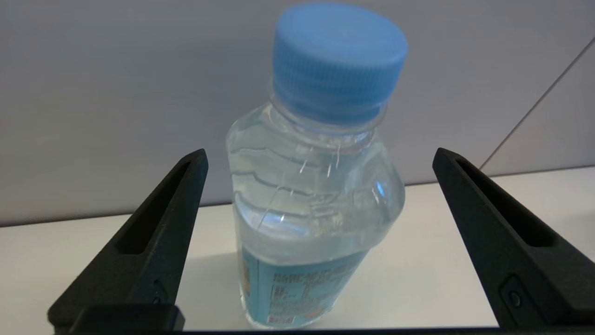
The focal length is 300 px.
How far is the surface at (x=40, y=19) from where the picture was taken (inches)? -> 4.8in
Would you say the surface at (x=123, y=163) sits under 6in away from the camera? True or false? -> false
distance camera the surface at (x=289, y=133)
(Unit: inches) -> 7.9in
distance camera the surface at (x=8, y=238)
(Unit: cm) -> 20.5cm
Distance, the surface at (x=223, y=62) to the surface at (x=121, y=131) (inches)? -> 2.9in
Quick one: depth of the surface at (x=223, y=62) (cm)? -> 15.1cm
